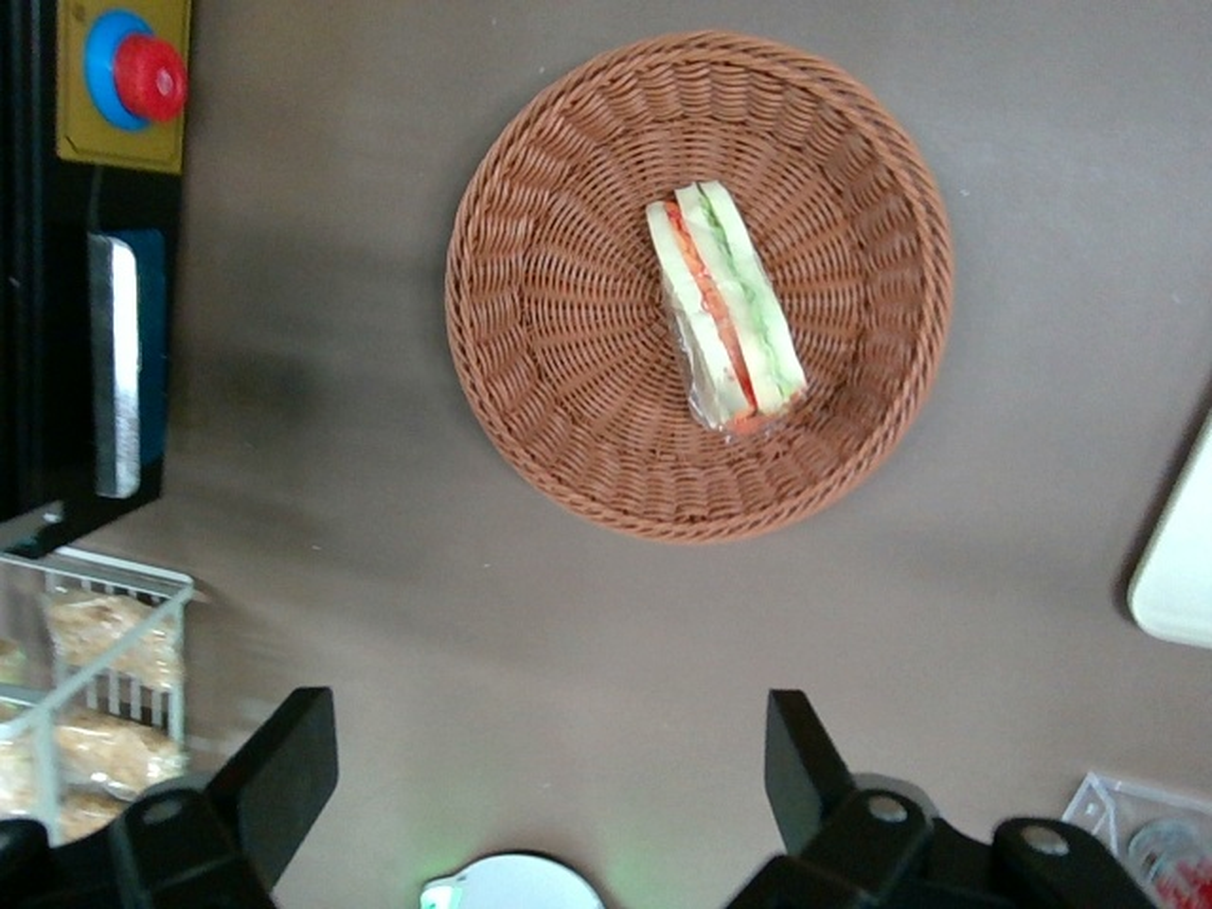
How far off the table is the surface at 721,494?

It's 3.5 cm up.

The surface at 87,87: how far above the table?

It's 9.8 cm up.

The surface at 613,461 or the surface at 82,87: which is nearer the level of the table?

The surface at 613,461 is lower.

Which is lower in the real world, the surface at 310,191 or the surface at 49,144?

The surface at 310,191 is lower.

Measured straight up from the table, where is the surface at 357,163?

Its height is 0.0 cm.

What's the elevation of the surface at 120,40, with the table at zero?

It's 7.9 cm up.

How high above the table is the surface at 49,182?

It's 12.5 cm up.

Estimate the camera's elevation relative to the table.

It's 49.1 cm up.

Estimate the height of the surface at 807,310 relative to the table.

It's 1.8 cm up.

